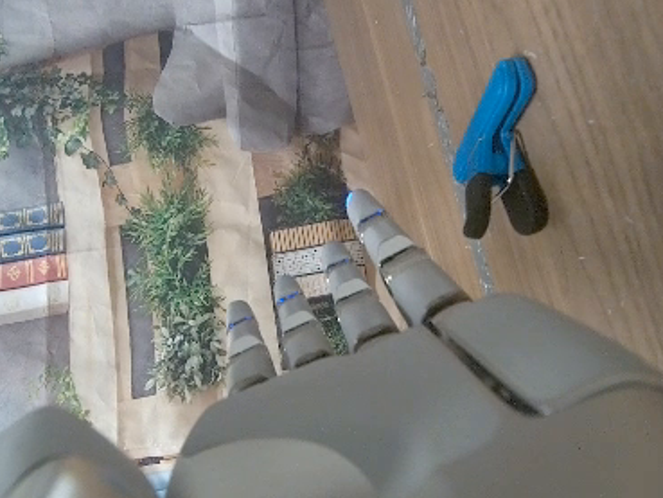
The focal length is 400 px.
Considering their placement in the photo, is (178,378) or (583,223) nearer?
(583,223)

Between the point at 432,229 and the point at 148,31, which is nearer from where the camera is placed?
the point at 432,229

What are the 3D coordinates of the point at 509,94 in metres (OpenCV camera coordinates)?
(0.078, -0.062, 0.184)

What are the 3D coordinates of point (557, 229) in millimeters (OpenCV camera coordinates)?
(102, -8, 190)

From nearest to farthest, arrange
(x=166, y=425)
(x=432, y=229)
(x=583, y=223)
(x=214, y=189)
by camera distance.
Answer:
(x=583, y=223)
(x=432, y=229)
(x=166, y=425)
(x=214, y=189)

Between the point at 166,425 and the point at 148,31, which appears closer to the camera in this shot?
the point at 166,425

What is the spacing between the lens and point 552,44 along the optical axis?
6.60 inches

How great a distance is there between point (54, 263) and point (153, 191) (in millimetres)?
153

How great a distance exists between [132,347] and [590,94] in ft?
1.672

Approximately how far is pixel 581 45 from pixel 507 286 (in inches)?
5.16

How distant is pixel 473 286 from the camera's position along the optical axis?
0.988 feet

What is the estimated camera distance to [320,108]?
22.09 inches

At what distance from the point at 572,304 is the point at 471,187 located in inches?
2.65

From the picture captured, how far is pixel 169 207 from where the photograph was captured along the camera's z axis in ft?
1.695

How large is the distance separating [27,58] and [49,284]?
12.74 inches

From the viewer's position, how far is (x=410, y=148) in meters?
0.363

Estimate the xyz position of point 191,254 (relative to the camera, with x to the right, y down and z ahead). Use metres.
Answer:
(-0.185, 0.007, 0.512)

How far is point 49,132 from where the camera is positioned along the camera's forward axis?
514mm

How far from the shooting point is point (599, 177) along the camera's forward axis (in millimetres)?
160

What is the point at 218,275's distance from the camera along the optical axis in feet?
1.664

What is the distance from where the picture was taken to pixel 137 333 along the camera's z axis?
1.612 ft

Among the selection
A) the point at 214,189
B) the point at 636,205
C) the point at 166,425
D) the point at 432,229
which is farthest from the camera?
the point at 214,189

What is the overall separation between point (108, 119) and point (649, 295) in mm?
581
